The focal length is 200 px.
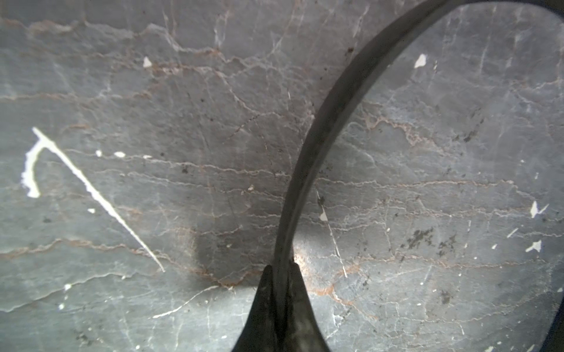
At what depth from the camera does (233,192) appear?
85 mm

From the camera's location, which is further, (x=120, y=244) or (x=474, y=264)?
(x=474, y=264)

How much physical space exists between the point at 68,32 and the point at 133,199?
57mm

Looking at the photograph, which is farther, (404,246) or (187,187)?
(404,246)

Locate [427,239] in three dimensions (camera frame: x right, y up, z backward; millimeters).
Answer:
(78, -35, -106)

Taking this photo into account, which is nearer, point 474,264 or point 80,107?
point 80,107

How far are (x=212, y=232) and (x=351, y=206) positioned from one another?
0.215 feet

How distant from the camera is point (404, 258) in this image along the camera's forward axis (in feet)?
0.348

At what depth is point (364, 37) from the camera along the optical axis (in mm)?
81

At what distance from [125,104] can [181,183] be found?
0.034 m

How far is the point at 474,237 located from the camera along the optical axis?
110mm

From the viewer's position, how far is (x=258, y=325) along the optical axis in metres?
0.065

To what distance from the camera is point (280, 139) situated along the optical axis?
0.276 feet

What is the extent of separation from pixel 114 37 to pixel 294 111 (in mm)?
68

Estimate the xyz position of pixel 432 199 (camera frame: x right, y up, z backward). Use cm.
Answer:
(7.8, -1.4, -10.1)

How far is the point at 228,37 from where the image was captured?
0.074 meters

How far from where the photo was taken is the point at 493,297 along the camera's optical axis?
12.2cm

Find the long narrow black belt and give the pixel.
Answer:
[308, 158]
